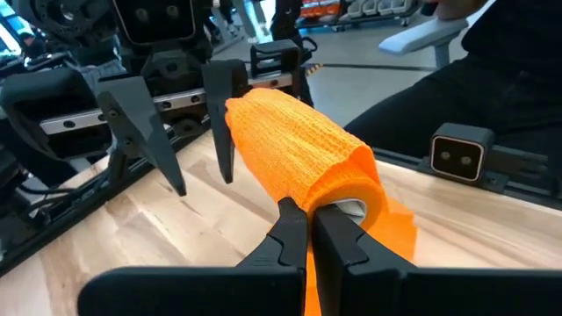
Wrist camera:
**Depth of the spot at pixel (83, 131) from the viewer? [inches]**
around 7.6 inches

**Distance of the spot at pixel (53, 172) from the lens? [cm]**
around 71.1 centimeters

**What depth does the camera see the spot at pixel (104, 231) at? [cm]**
around 39.9 centimeters

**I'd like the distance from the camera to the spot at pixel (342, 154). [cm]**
around 10.2 centimeters

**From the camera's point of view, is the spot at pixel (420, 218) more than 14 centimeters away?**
yes

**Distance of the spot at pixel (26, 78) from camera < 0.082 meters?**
no

